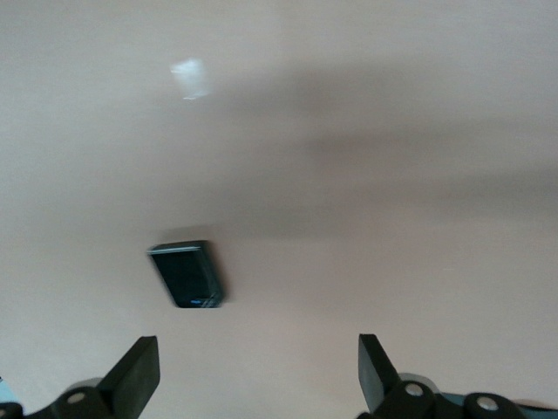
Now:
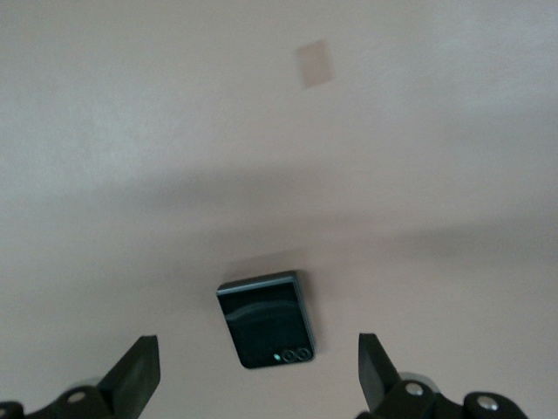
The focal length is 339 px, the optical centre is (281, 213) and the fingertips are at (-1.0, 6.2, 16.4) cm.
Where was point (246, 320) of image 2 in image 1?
[171, 274]
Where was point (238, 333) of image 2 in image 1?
[167, 282]
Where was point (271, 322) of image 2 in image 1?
[187, 277]
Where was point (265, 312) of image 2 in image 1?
[181, 270]
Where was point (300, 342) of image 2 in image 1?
[207, 294]
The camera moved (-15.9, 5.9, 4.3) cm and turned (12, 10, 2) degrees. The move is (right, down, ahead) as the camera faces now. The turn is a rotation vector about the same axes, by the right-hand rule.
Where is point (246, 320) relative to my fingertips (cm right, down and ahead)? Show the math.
Same point in image 1: (171, 274)
Lens distortion: small
Without the rotation = (171, 274) rotated by (-12, -10, -2) degrees = (94, 365)
Shift in x = 94 − 246 = -152 px
Pixels from centre = 94 − 281 = -187 px
Depth = (focal length × move right − pixels from centre × move ahead) / shift = (339 × (-15.9) − (-187) × 4.3) / (-152) = (-5390.1 − (-804.1)) / (-152) = -4586 / (-152) = 30.2 cm
Right of the camera = (x − centre x) × depth / focal length = (246 − 281) × 30.2 / 339 = -3.1 cm
Down from the camera = (y − centre y) × depth / focal length = (320 − 213) × 30.2 / 339 = 9.5 cm
Offset = (right, down, depth) − fingertips = (-3.1, 9.5, 30.2) − (-1.0, 6.2, 16.4) = (-2.1, 3.3, 13.8) cm
Between the fingers? no
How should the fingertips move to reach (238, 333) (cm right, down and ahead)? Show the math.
Same point in image 1: (167, 282)
Lens distortion: small
Without the rotation = (167, 282) rotated by (-12, -10, -2) degrees = (89, 376)
Shift in x = 89 − 238 = -149 px
Pixels from centre = 89 − 281 = -192 px
Depth = (focal length × move right − pixels from centre × move ahead) / shift = (339 × (-15.9) − (-192) × 4.3) / (-149) = (-5390.1 − (-825.6)) / (-149) = -4564.5 / (-149) = 30.6 cm
Right of the camera = (x − centre x) × depth / focal length = (238 − 281) × 30.6 / 339 = -3.9 cm
Down from the camera = (y − centre y) × depth / focal length = (333 − 213) × 30.6 / 339 = 10.8 cm
Offset = (right, down, depth) − fingertips = (-3.9, 10.8, 30.6) − (-1.0, 6.2, 16.4) = (-2.9, 4.6, 14.2) cm
Between the fingers? no
